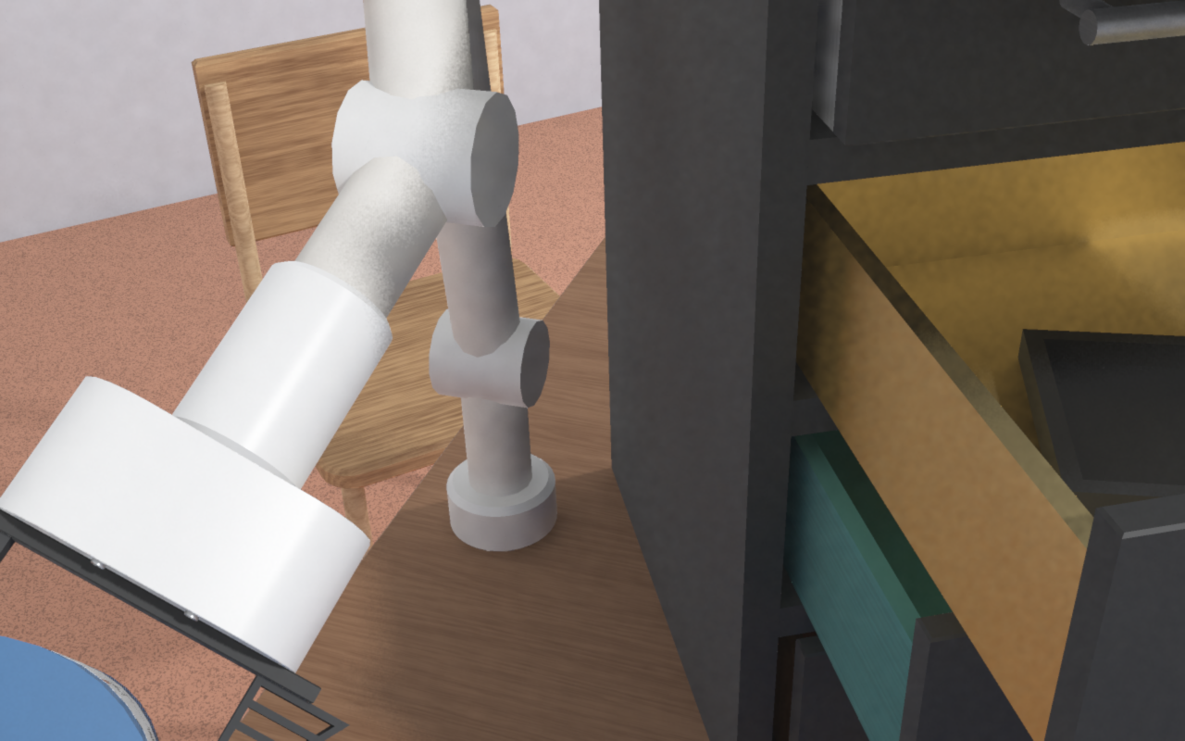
The nearer to the camera, of the spot at pixel x=1037, y=39 and the spot at pixel x=564, y=336, is the spot at pixel x=1037, y=39.
The spot at pixel x=1036, y=592 appears at a camera distance of 14 inches.
The z-distance from the camera to the spot at pixel x=722, y=740 is 26 inches.
